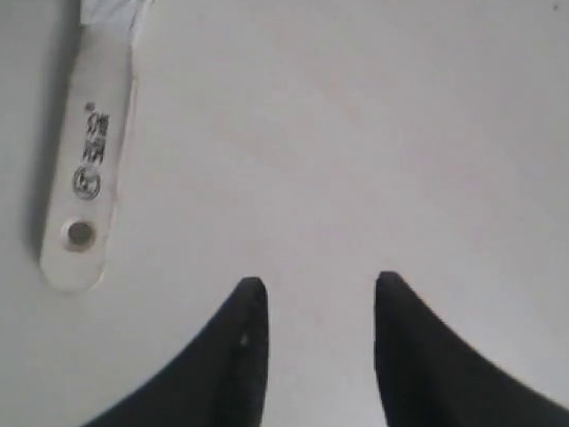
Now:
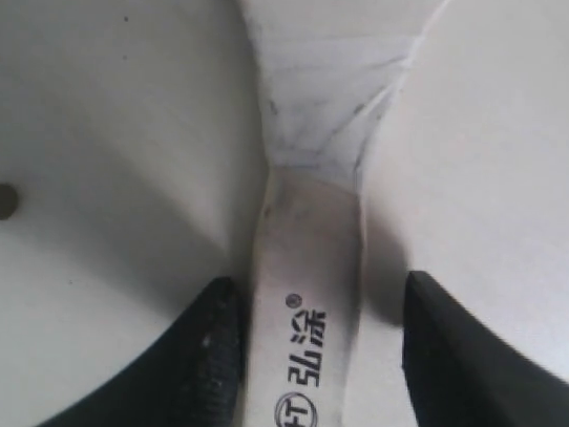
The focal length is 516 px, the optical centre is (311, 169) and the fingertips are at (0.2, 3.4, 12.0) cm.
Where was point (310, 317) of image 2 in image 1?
[99, 118]
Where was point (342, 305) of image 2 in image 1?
[118, 113]
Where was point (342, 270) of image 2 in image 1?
[119, 90]
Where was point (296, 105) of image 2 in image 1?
out of view
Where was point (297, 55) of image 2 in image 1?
out of view
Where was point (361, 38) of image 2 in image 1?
out of view
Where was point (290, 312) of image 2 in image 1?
[87, 113]
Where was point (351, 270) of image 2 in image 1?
[124, 91]
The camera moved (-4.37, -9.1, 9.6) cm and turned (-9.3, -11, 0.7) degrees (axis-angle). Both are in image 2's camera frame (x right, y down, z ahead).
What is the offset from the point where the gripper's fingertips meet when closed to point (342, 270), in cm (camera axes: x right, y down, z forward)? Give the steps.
Match in image 1: (119, 90)
Lens distortion: small
Without the rotation = (119, 90) rotated by (9.3, 11, -0.7) degrees = (219, 9)
Shift in y = 9 - 270 = -261 px
Pixels from centre = 9 - 169 = -160 px
Depth = (focal length × move down - pixels from centre × move ahead) / shift = (516 × (-9.1) - (-160) × 9.6) / (-261) = (-4695.6 - (-1536)) / (-261) = -3159.6 / (-261) = 12.1 cm
Right of the camera = (x - centre x) × depth / focal length = (342 - 311) × 12.1 / 516 = 0.7 cm
Down from the camera = (y - centre y) × depth / focal length = (270 - 169) × 12.1 / 516 = 2.4 cm
From the fingertips = (right, down, depth) - fingertips = (0.7, 2.4, 12.1) - (0.2, 3.4, 12.0) = (0.5, -1.0, 0.1) cm
Between the fingers? yes
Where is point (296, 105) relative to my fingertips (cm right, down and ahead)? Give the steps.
Match in image 1: out of view, so can't triangulate
Estimated depth ≈ 11.2 cm
Right of the camera = (x - centre x) × depth / focal length = (296 - 311) × 11.2 / 516 = -0.3 cm
Down from the camera = (y - centre y) × depth / focal length = (105 - 169) × 11.2 / 516 = -1.4 cm
From the fingertips = (right, down, depth) - fingertips = (-0.3, -1.4, 11.2) - (0.2, 3.4, 12.0) = (-0.5, -4.8, -0.8) cm
Between the fingers? no
